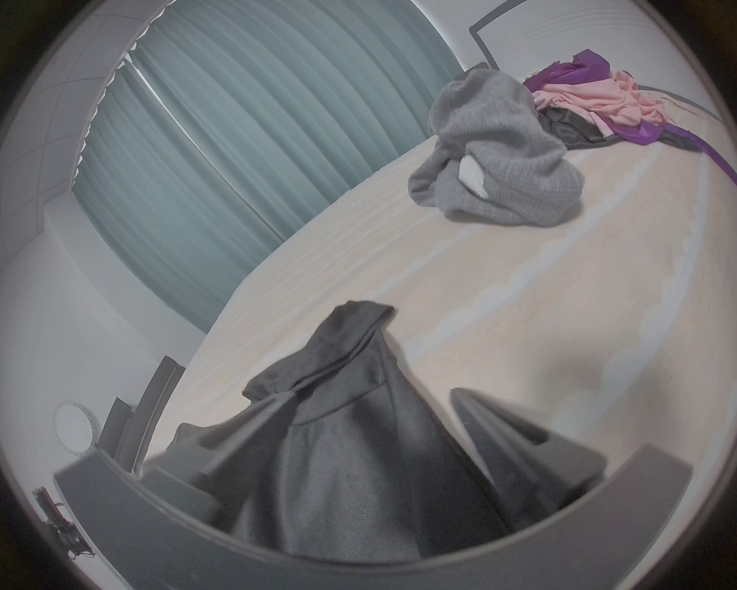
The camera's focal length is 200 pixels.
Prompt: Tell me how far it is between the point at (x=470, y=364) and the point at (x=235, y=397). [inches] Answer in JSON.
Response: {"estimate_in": 10.6}

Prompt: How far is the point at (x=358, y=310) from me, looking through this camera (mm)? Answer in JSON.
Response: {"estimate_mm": 156}

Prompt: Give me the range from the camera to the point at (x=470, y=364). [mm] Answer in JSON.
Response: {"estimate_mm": 91}

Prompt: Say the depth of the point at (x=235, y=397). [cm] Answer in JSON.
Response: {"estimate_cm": 20.9}

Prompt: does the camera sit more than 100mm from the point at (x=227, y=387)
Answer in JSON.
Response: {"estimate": true}

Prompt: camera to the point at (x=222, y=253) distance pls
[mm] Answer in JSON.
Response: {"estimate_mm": 1381}

